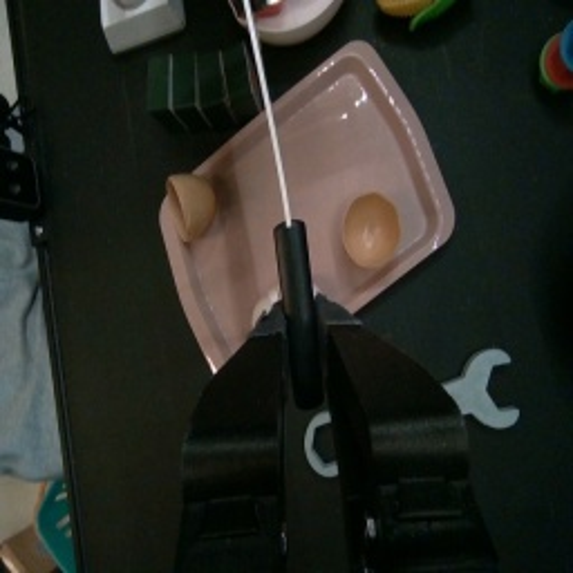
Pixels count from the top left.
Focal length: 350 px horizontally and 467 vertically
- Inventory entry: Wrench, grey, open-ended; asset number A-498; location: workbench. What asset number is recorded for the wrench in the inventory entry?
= Asset number A-498
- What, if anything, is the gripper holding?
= The gripper is holding a tool with a black handle and a thin, light-coloured rod.
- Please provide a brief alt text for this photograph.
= A robotic gripper is positioned above a pink tray with brown eggshell halves on a dark table.
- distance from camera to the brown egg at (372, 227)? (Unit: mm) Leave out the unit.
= 258
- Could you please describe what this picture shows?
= The picture shows a gripper holding a thin rod by its black handle over a dark table, on which there are a pink tray with brown eggshell-like halves, a grey wrench, a dark green block-like object and several other items.
